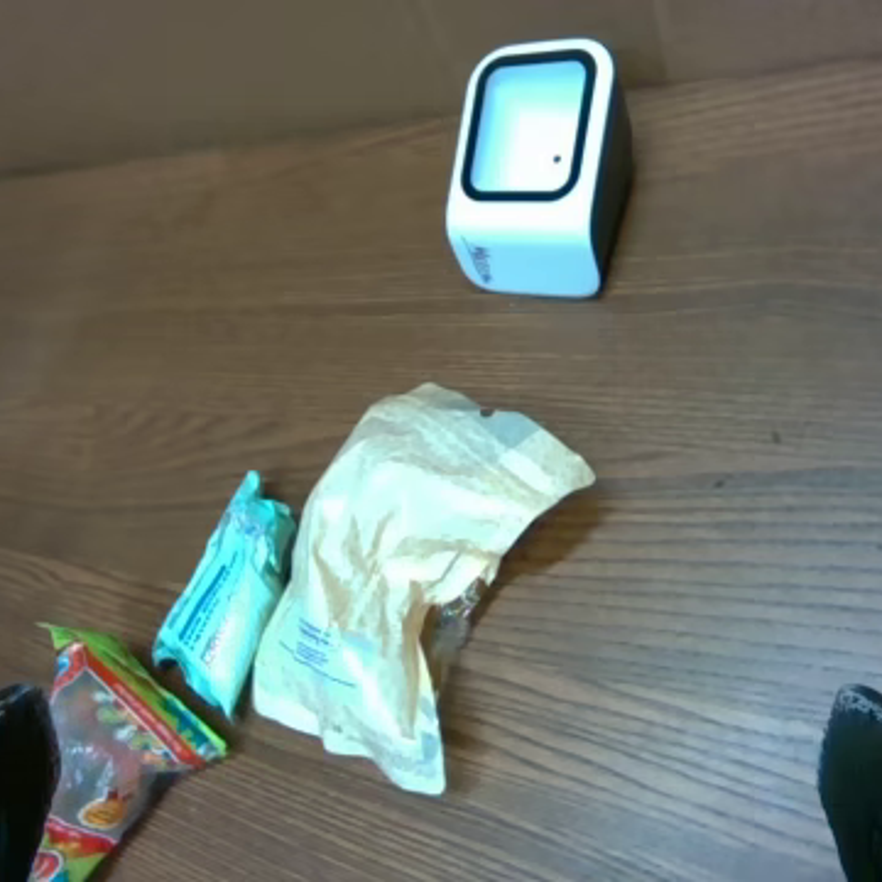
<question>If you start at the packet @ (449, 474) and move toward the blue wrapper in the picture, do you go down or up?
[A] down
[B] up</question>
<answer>A</answer>
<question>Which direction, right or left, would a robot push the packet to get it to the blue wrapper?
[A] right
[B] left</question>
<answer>B</answer>
